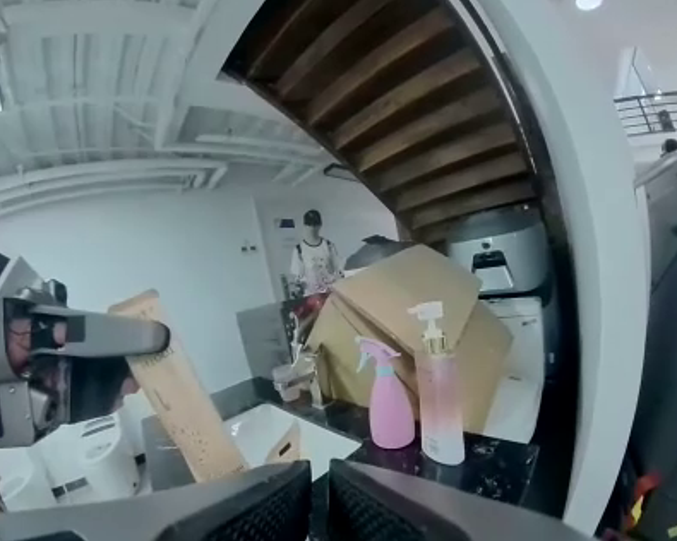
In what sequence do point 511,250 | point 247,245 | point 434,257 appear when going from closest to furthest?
point 434,257 → point 511,250 → point 247,245

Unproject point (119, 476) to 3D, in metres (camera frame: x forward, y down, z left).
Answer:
(1.153, 1.462, 1.675)

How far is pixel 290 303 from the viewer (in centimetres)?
108.3

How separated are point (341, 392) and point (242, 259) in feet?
8.450

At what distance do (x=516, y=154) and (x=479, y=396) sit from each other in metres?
2.127

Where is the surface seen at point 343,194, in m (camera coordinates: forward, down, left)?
(4.244, -1.238, -0.087)

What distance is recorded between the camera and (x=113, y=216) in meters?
2.064

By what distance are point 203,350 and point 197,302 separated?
50.4 centimetres

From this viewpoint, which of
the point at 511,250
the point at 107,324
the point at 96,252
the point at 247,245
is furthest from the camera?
the point at 247,245

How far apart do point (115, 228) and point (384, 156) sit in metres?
2.548

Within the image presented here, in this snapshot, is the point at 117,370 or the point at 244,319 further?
the point at 244,319

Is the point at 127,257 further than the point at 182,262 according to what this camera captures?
No

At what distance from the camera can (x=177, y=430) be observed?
16.6 cm

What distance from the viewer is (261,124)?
250.0 centimetres

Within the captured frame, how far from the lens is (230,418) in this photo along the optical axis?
0.662 m

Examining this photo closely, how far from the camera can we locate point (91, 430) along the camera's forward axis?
1.377m

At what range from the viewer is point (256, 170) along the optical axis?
10.804 ft

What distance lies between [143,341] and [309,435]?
535 millimetres

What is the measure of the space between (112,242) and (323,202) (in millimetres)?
2804

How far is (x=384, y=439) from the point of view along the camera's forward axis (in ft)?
1.333

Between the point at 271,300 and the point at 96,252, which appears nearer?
the point at 96,252

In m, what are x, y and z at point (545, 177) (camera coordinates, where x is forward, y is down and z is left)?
(1.931, -0.877, -1.757)

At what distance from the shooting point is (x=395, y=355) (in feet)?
1.394
